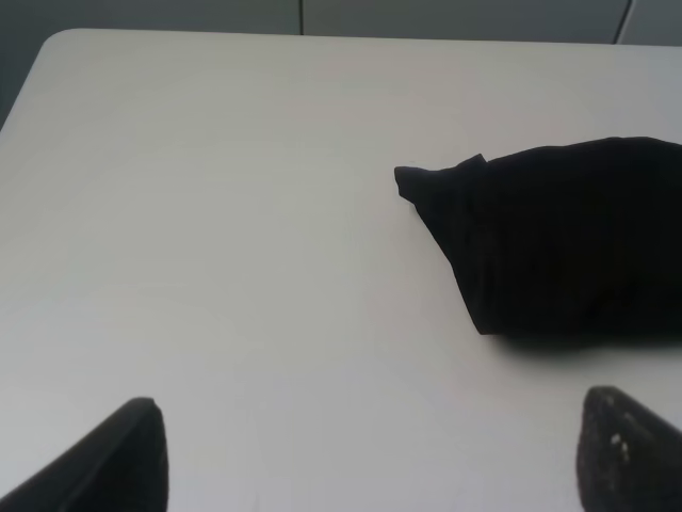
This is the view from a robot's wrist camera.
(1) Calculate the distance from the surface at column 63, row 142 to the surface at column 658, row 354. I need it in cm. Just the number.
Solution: 49.7
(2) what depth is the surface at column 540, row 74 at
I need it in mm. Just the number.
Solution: 651
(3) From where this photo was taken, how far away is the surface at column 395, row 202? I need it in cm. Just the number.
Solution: 53.0
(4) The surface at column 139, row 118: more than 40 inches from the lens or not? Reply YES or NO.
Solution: NO
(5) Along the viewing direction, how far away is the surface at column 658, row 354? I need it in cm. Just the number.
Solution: 44.9
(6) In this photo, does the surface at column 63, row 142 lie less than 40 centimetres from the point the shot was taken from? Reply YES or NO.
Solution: NO
